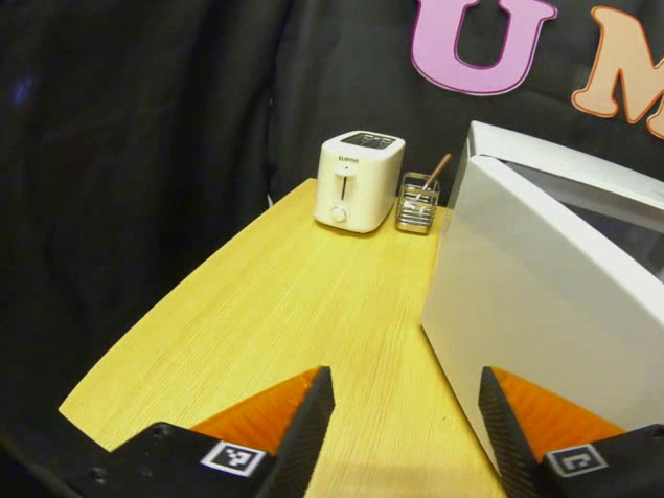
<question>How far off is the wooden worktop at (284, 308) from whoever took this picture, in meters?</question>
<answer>About 0.421m.</answer>
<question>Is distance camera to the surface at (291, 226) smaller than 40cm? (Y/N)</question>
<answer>N.</answer>
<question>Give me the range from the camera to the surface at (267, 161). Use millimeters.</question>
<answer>About 866mm.</answer>
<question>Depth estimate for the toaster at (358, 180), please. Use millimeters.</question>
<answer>About 547mm.</answer>
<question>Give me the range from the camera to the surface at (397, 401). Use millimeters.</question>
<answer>About 306mm.</answer>
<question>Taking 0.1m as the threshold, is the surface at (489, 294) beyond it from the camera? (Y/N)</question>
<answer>Y.</answer>
